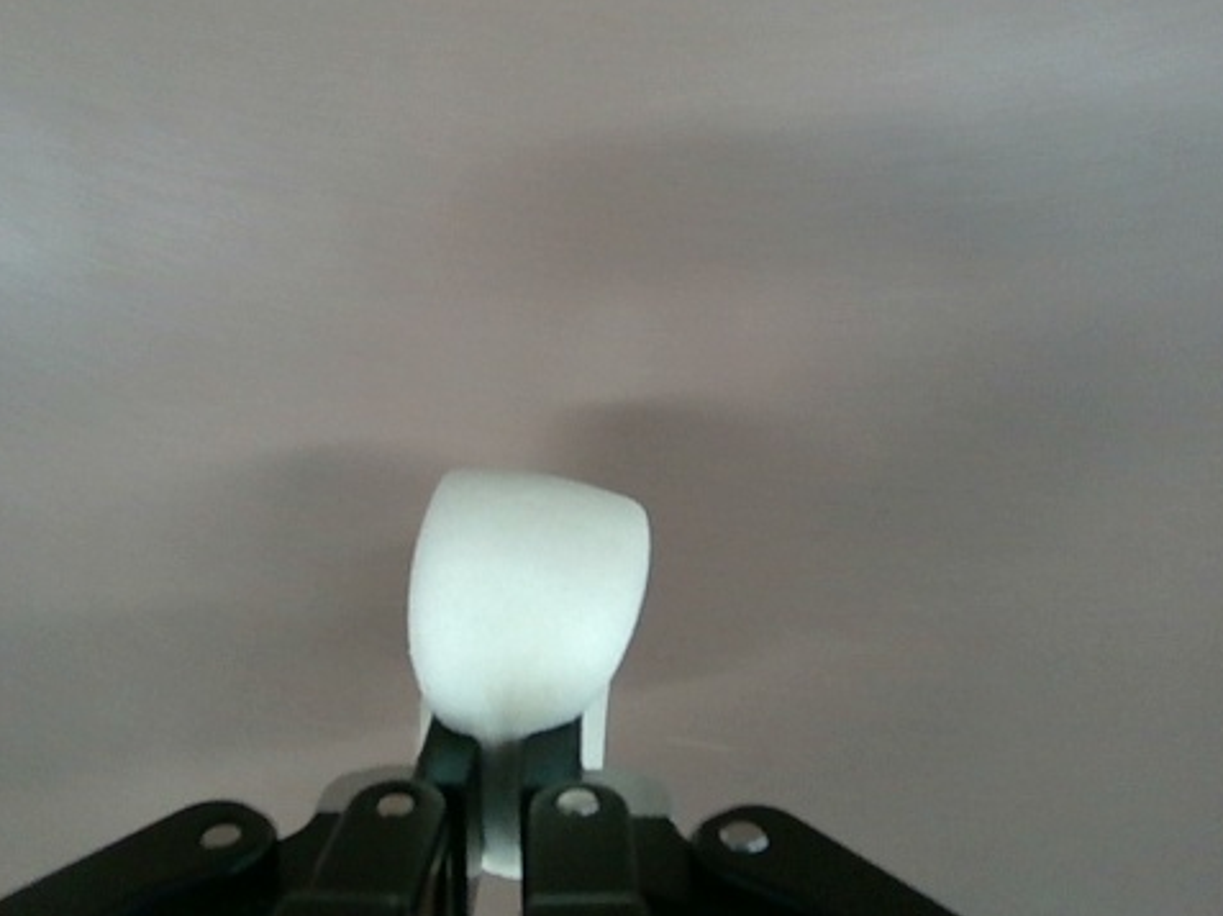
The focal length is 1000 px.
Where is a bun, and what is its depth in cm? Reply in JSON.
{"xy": [526, 614], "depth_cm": 13.7}
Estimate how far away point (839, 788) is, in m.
0.240
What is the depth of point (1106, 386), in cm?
22.9
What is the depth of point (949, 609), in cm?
23.4
